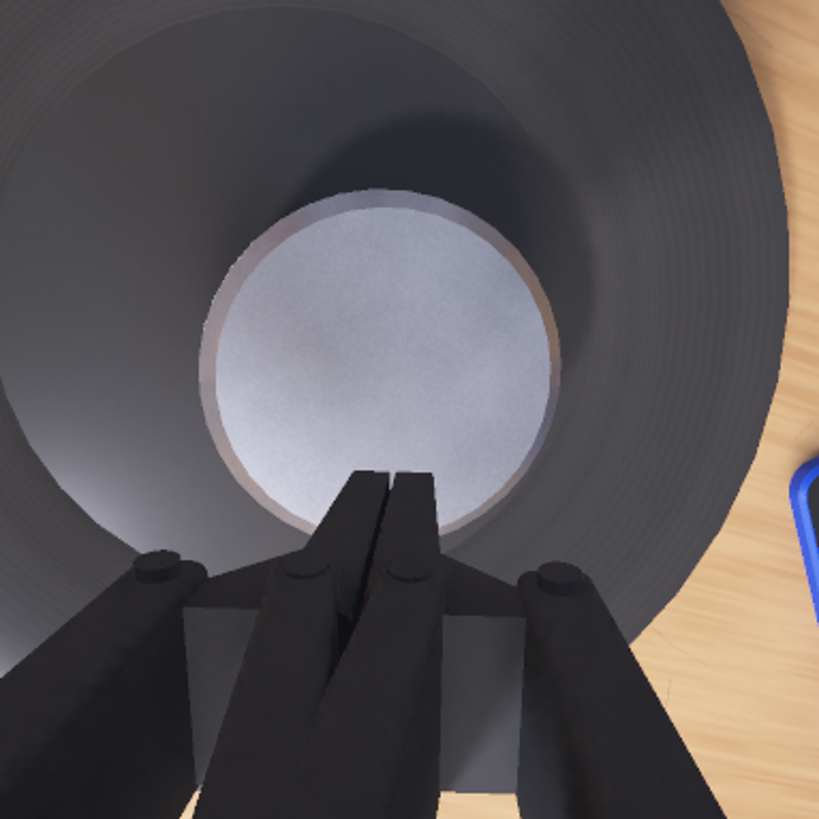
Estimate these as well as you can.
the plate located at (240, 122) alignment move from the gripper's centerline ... 45 mm to the left and 68 mm up
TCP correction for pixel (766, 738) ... 118 mm to the right and 133 mm down
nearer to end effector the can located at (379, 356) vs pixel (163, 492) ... The can located at (379, 356)
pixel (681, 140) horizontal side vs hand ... Right
